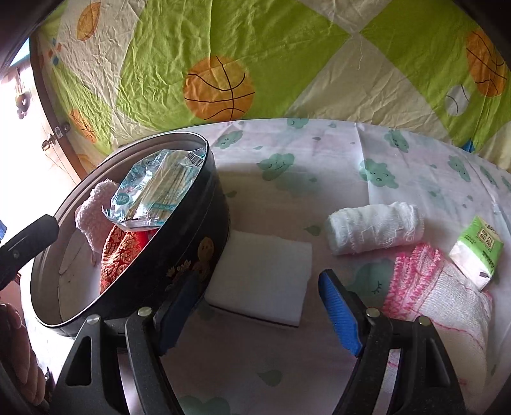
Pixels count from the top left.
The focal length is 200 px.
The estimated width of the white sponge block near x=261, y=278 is 56 mm.
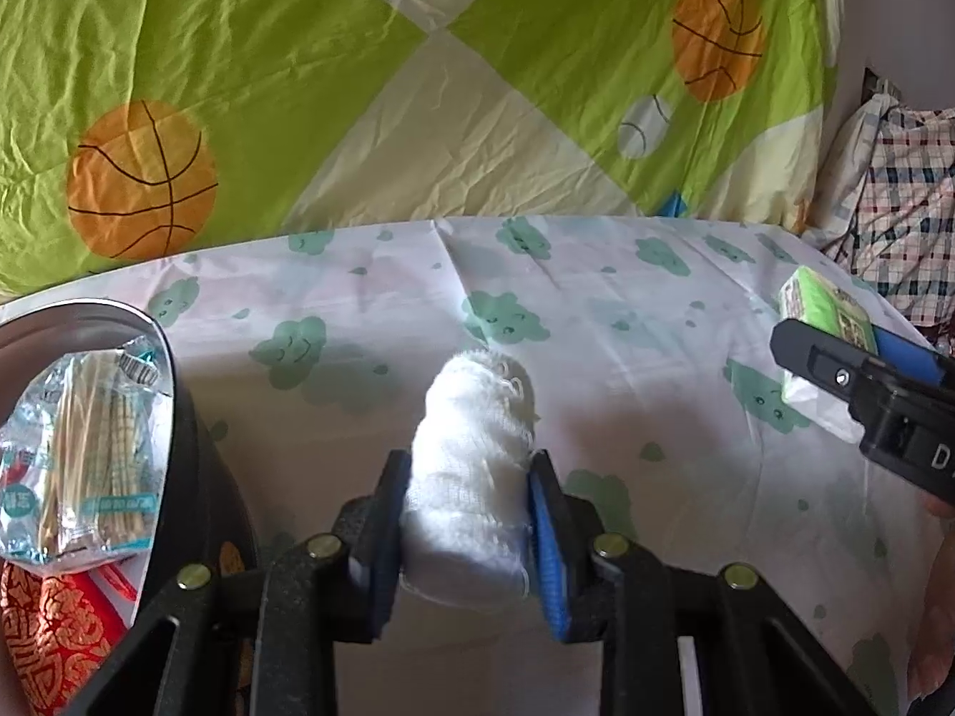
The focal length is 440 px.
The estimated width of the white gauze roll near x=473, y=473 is 29 mm.
